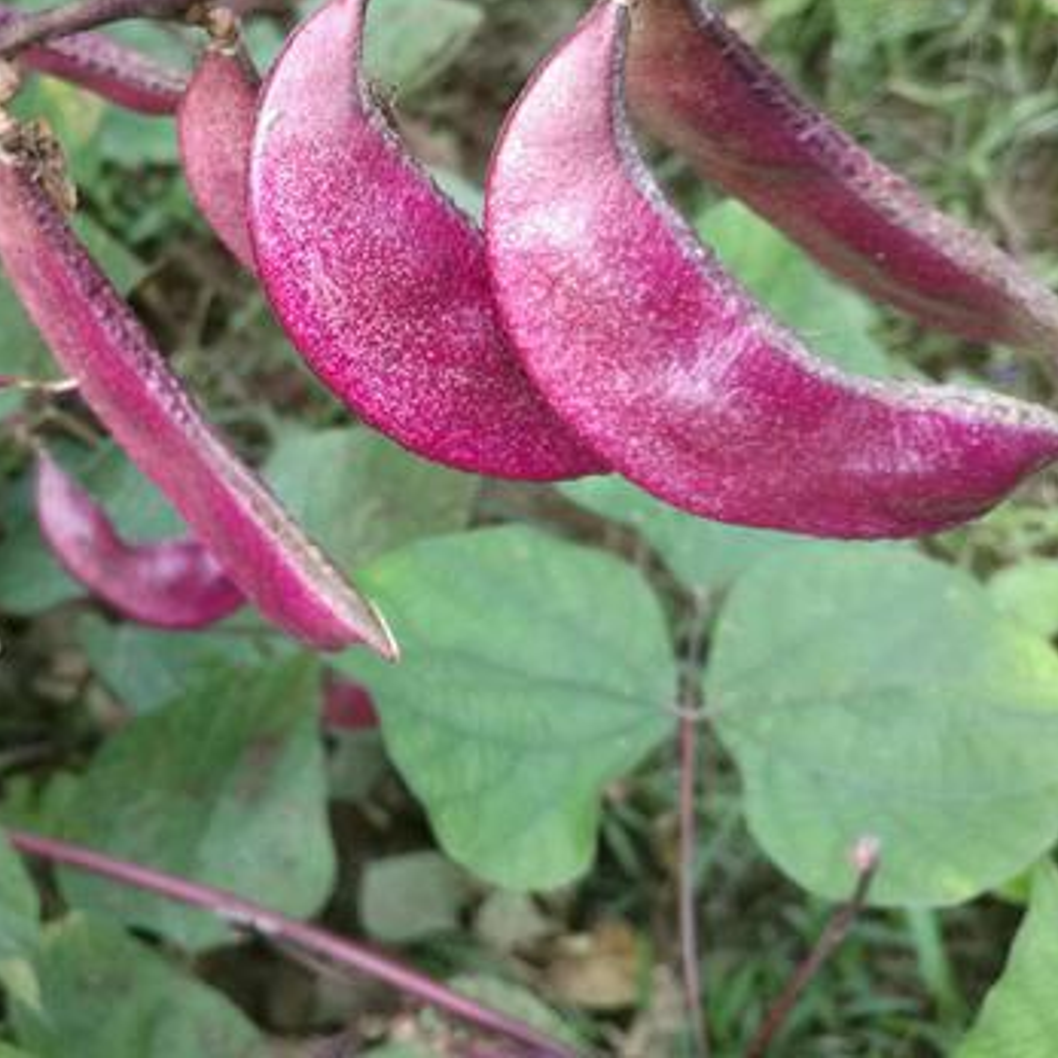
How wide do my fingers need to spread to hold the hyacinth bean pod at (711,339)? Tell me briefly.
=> My estimate is 1.0 inches.
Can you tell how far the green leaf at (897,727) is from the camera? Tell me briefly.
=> Maybe 19.6 inches.
